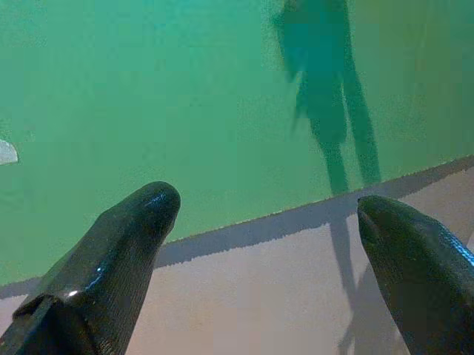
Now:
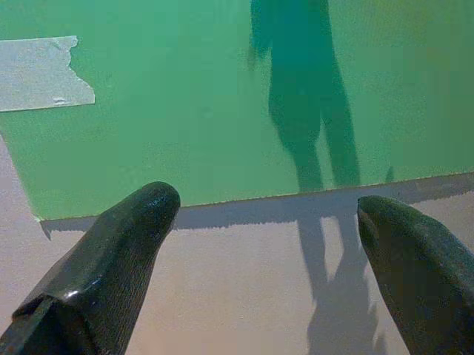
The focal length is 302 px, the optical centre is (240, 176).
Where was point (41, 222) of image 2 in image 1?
out of view
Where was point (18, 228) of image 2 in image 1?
out of view
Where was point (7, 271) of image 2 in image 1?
out of view
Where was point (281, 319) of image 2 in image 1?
[265, 331]
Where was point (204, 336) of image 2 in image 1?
out of view
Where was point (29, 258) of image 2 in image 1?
out of view
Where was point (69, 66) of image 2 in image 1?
out of view
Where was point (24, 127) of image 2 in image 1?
out of view
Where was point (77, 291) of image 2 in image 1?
on the gripper
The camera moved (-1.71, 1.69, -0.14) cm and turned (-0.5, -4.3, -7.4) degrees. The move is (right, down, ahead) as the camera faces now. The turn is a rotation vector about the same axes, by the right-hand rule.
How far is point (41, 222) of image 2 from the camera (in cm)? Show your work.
Match in image 1: out of view, so can't triangulate
Depth by eye ≈ 24.3 cm
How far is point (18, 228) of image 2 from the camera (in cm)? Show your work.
Match in image 1: out of view, so can't triangulate
Depth by eye ≈ 24.1 cm
